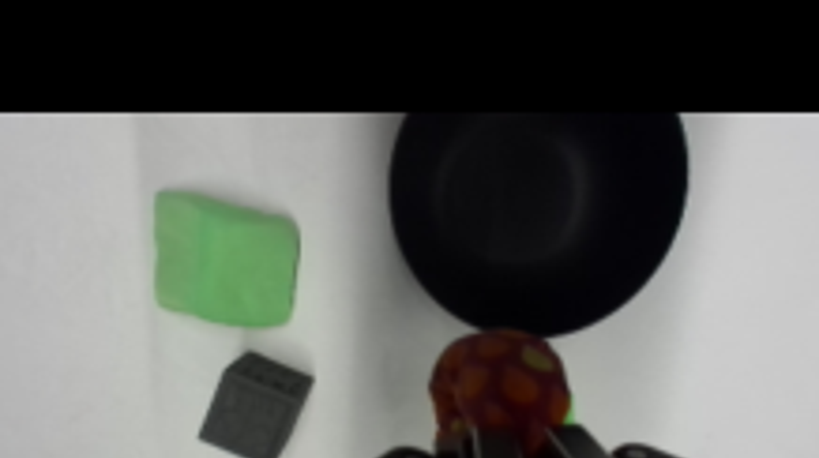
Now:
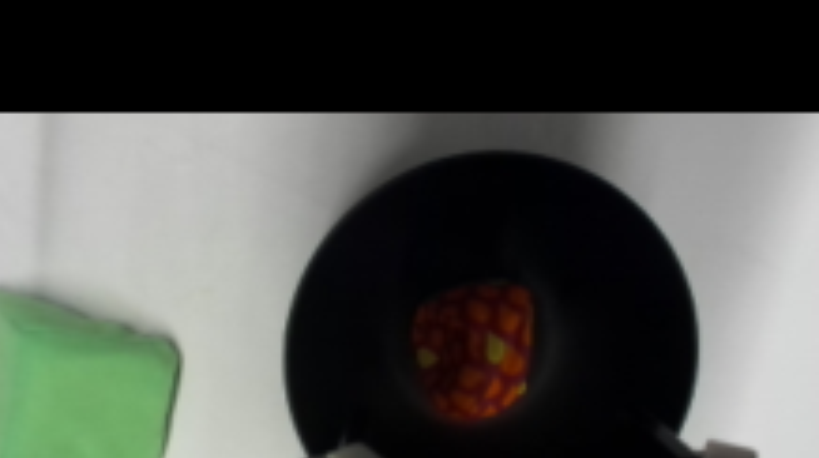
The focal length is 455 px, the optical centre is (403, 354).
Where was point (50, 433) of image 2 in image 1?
[225, 284]
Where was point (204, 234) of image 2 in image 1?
[308, 134]
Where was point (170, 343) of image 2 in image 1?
[292, 221]
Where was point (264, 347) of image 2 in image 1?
[359, 219]
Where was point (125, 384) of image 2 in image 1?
[269, 248]
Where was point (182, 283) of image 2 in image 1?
[295, 175]
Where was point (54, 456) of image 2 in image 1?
[228, 301]
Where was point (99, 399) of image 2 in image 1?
[253, 259]
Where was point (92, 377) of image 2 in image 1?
[248, 241]
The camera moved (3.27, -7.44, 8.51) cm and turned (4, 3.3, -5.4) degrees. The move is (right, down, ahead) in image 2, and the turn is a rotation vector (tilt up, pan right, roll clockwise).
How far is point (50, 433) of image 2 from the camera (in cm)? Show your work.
In image 1: (225, 284)
Lens distortion: small
With the camera's turn undone = (225, 284) rotated by (-4, -3.3, 5.4) degrees = (202, 297)
Disparity in x = 202 - 50 = 152 px
Pixels from centre = 202 - 403 = -201 px
Depth = (focal length * move right - pixels from centre * move ahead) / disparity = (455 * 3.27 - (-201) * 8.51) / 152 = (1487.85 - (-1710.51)) / 152 = 3198.36 / 152 = 21.0 cm
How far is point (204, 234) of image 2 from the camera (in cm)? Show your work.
In image 1: (308, 134)
Lens distortion: small
With the camera's turn undone = (308, 134) rotated by (-4, -3.3, 5.4) degrees = (303, 161)
Disparity in x = 303 - 204 = 99 px
Pixels from centre = 303 - 403 = -100 px
Depth = (focal length * move right - pixels from centre * move ahead) / disparity = (455 * 3.27 - (-100) * 8.51) / 99 = (1487.85 - (-851)) / 99 = 2338.85 / 99 = 23.6 cm
